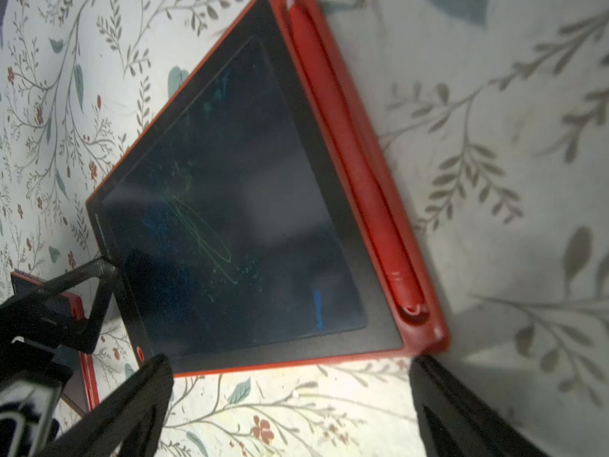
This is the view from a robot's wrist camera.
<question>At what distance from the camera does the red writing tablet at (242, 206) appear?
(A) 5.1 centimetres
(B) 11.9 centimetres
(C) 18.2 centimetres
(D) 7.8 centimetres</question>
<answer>B</answer>
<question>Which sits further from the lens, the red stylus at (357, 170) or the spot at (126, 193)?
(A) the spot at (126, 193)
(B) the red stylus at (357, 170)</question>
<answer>A</answer>
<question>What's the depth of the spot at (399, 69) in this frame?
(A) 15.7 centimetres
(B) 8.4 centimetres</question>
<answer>B</answer>
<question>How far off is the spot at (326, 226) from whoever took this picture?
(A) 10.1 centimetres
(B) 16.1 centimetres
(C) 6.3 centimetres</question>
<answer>A</answer>
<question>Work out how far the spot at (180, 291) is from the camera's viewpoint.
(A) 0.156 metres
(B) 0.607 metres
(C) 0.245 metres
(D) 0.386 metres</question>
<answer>A</answer>
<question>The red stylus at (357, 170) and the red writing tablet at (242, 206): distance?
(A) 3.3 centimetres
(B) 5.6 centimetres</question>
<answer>B</answer>
